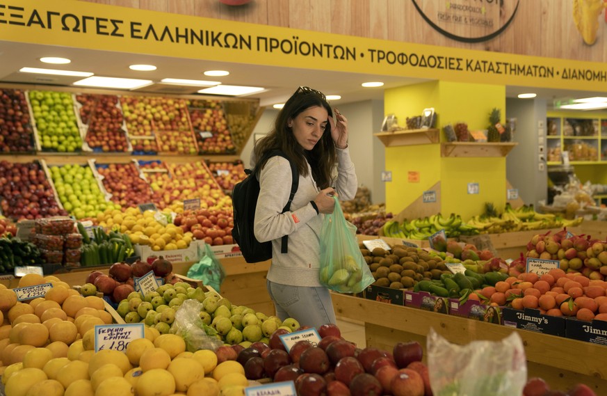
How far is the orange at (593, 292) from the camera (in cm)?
312.3
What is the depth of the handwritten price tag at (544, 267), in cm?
385.9
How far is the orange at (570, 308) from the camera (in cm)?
307.4
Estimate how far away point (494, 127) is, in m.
7.08
